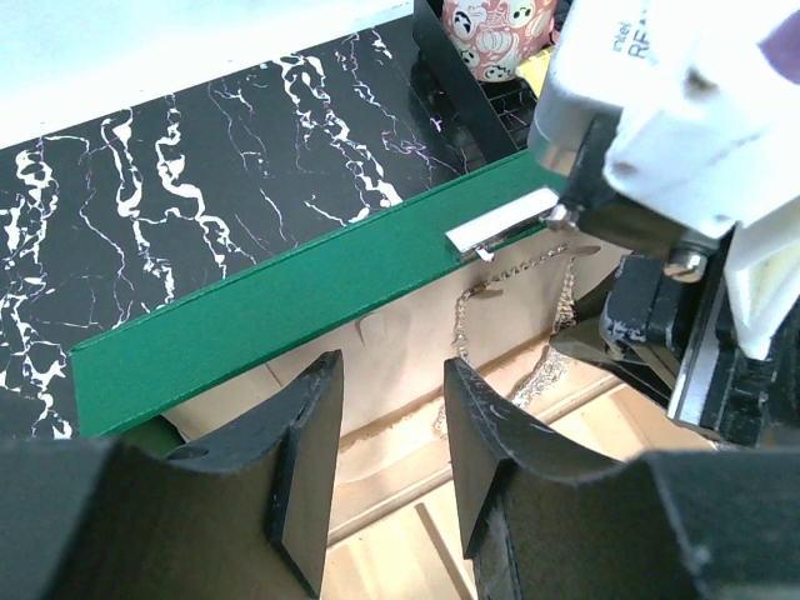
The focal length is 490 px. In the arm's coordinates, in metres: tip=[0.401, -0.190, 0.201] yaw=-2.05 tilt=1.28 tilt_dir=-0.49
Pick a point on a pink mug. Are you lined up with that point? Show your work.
Pink mug: pixel (495, 34)
Where the gripper would land if lowered straight down: (392, 417)
Error right in the picture ≈ 0.074 m
Error up in the picture ≈ 0.292 m
Picture right, in the arm's axes = (cos(yaw), sin(yaw)) = (cos(-2.05), sin(-2.05)) = (-0.461, -0.887)
Picture up, in the arm's axes = (-sin(yaw), cos(yaw)) = (0.887, -0.461)
Move = error right * picture right + error up * picture up = 0.074 * (-0.461, -0.887) + 0.292 * (0.887, -0.461) = (0.225, -0.200) m
Goal = tip + move = (0.401, -0.190) + (0.225, -0.200) = (0.626, -0.390) m
Length of the move = sqrt(0.225^2 + (-0.200)^2) = 0.301 m
Lined up (within 0.02 m)? 0.301 >= 0.02, so no
